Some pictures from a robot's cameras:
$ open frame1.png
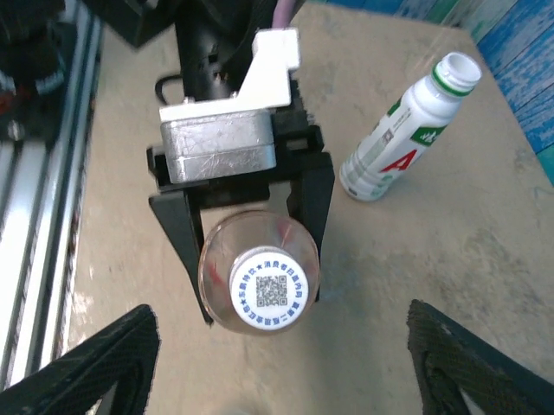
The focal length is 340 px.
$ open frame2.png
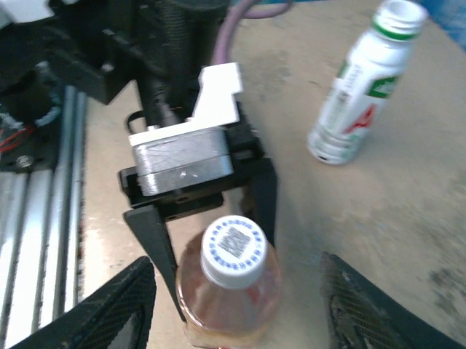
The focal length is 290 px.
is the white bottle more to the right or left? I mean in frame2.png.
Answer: right
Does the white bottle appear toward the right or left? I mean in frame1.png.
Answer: right
